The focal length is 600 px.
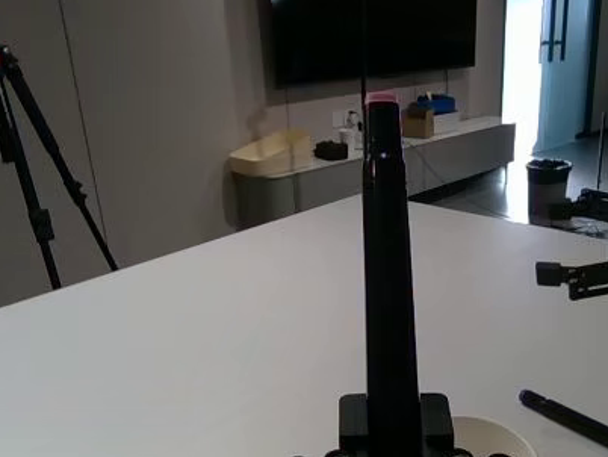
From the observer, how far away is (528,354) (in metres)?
0.633

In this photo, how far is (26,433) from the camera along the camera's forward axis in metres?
0.578

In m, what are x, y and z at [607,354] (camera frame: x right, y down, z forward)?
(0.335, 0.139, 0.618)

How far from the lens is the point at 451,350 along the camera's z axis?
0.652 meters

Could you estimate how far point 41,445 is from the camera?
56.2cm

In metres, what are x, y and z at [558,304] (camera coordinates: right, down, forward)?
(0.328, 0.098, 0.732)

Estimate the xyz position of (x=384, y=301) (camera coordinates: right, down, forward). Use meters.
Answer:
(0.024, 0.022, 0.177)

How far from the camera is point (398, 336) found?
173mm

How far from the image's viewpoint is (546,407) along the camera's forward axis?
0.520 m

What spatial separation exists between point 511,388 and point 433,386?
3.11 inches

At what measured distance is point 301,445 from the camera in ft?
1.751

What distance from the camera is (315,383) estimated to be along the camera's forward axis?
2.033 ft

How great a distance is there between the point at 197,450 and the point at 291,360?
0.156 m

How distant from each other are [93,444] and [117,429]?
0.026 meters

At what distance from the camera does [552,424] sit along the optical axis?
20.01 inches
